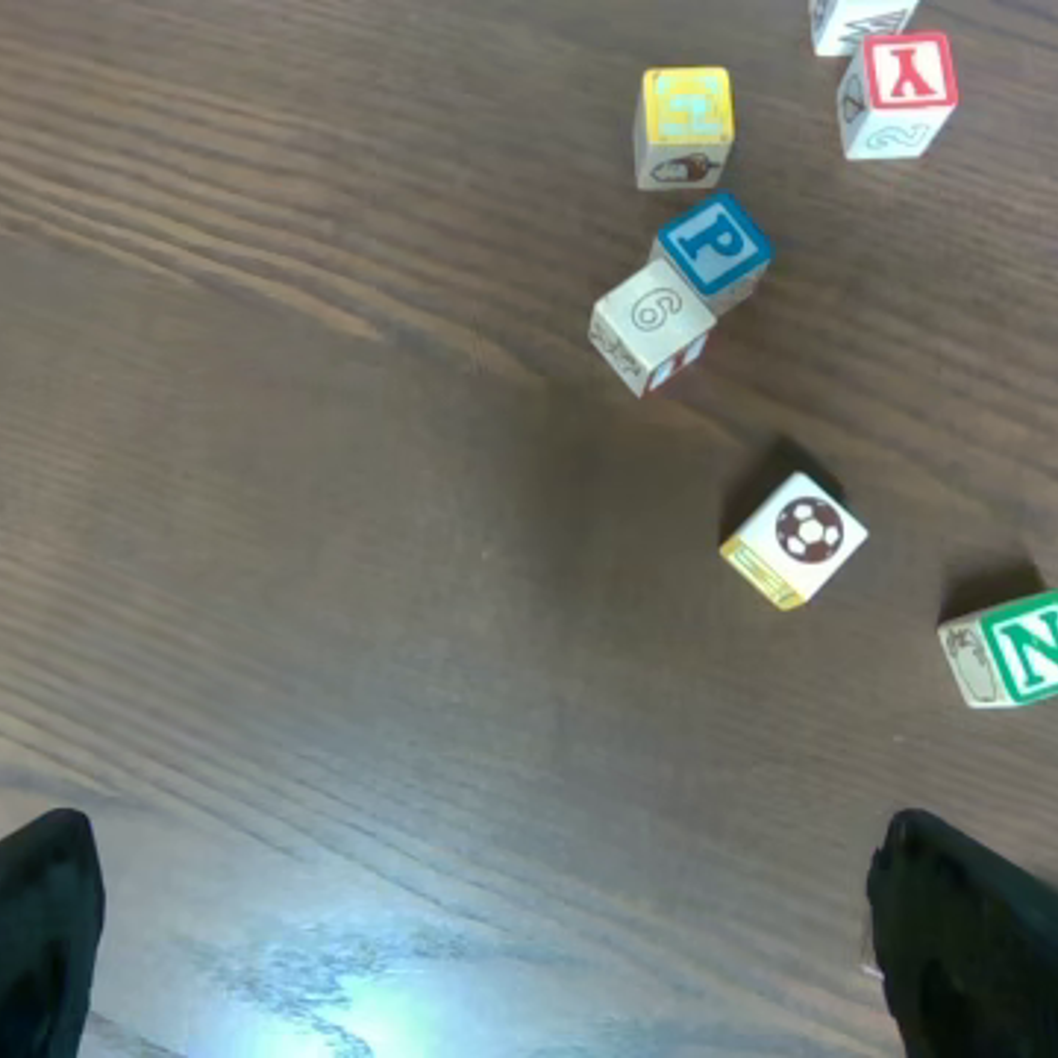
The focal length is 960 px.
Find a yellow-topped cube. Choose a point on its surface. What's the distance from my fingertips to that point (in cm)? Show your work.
Where the fingertips would meet: at (467, 868), depth ~ 9.5 cm
Yellow-topped cube: at (683, 127), depth ~ 33.2 cm
Ahead = object depth - fingertip depth = 33.2 - 9.5 = 23.7 cm
Right of the fingertips ~ 7.3 cm
Down from the fingertips ~ -17.4 cm
Distance = sqrt(ahead**2 + right**2 + down**2) = sqrt(23.7**2 + 7.3**2 + (-17.4)**2) = 30.3 cm
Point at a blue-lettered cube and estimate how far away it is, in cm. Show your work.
Pixel: (709, 245)
Edge pixels: (683, 218), (753, 289)
Span in the image = sqrt((753 - 683)**2 + (289 - 218)**2) = 100 px
Real span ~ 3.4 cm
Distance from the camera = focal length * real span / span in the image = 960 * 3.4 / 100 = 32.6 cm
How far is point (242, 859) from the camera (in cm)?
31.7
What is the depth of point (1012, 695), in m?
0.29
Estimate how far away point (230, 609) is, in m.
0.33
